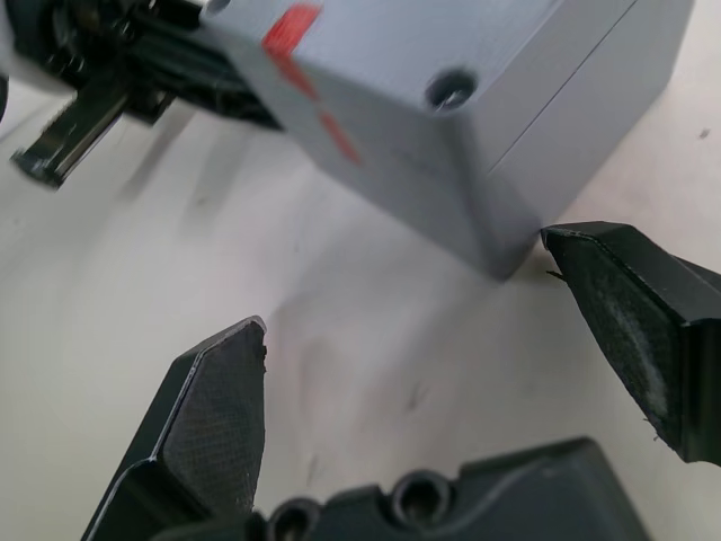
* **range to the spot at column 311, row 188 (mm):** 140
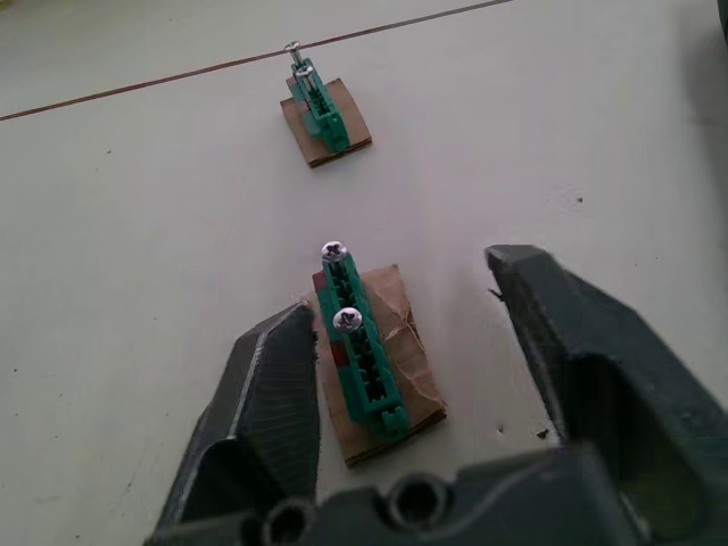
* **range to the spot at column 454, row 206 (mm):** 134
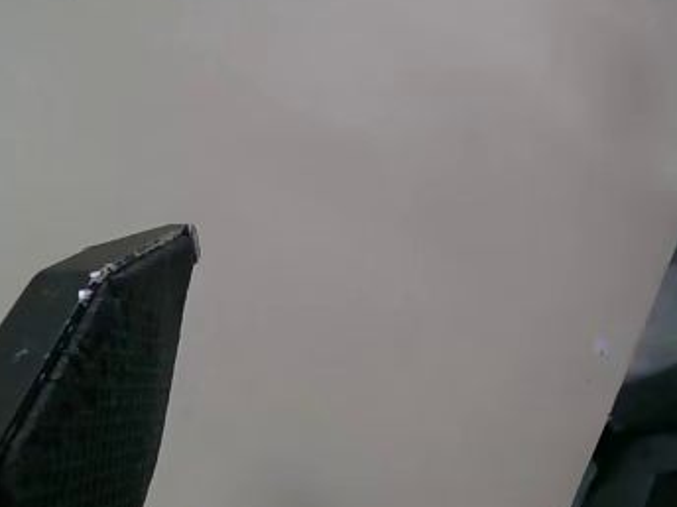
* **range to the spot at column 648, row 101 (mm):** 229
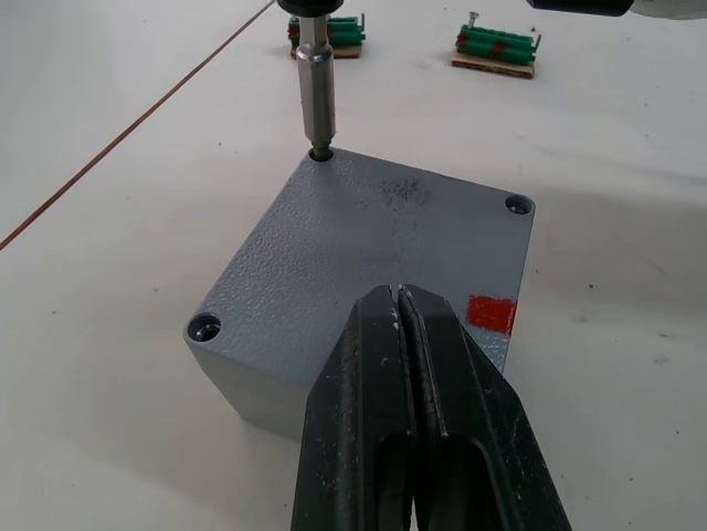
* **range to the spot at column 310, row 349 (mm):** 97
